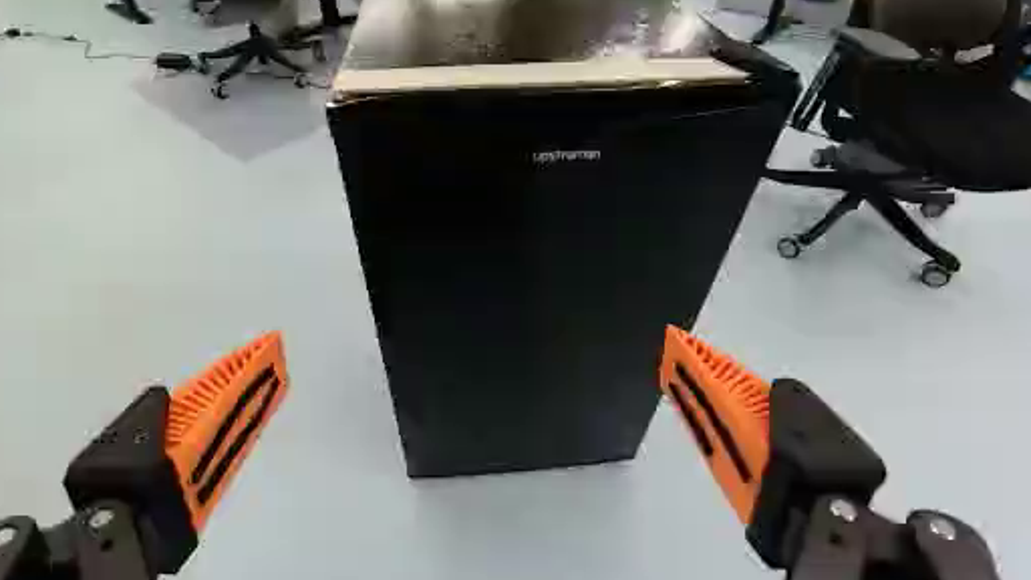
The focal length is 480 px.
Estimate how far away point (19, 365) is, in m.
1.16
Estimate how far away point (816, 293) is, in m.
1.31
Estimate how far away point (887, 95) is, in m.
1.25
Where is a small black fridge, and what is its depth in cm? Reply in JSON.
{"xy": [556, 148], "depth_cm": 48.9}
